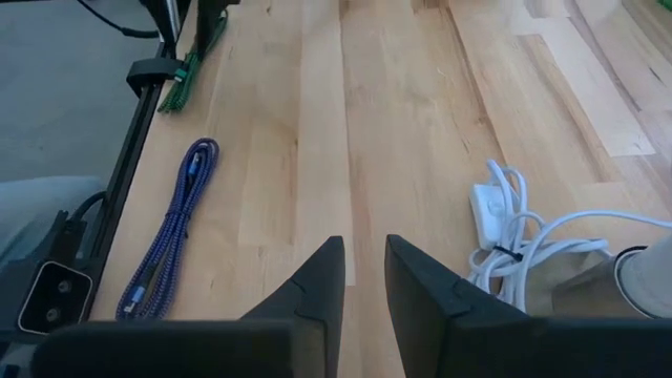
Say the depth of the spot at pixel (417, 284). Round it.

Depth: 8 centimeters.

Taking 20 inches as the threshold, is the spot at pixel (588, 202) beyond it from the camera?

No.

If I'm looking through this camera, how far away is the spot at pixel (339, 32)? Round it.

Close to 41 centimeters.

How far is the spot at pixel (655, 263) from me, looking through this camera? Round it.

About 15 centimeters from the camera.

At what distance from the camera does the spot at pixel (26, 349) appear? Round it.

The camera is 21 centimeters from the spot at pixel (26, 349).

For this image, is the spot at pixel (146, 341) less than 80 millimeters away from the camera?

Yes.

